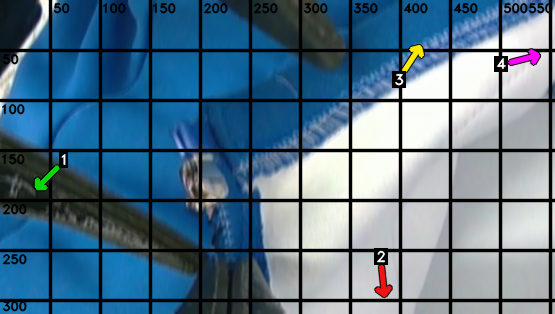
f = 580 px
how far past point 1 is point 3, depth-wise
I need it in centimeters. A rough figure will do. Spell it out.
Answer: five centimetres
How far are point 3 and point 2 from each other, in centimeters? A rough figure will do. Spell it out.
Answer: eight centimetres
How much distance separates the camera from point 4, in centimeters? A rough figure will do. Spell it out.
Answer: eighteen centimetres
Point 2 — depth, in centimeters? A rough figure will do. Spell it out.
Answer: eighteen centimetres
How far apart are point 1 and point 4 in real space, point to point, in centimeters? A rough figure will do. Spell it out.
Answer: fifteen centimetres
